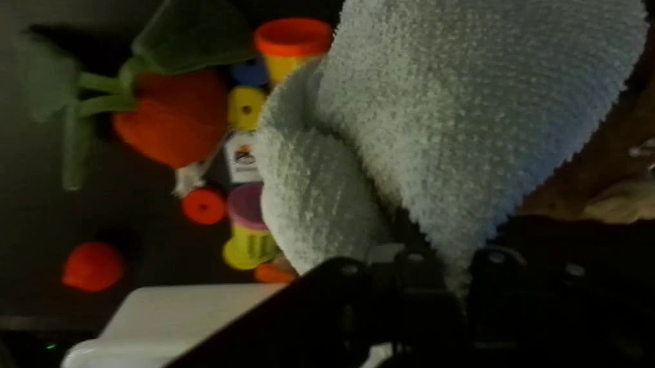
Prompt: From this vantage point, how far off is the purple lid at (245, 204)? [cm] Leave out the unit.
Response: 39.8

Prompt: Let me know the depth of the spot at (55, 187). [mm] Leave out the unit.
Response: 425

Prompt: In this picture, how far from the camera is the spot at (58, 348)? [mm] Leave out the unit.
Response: 549

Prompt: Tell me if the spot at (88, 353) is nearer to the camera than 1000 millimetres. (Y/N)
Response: Y

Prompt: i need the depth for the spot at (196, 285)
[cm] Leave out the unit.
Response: 48.3

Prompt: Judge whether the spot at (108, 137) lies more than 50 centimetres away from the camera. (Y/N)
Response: N

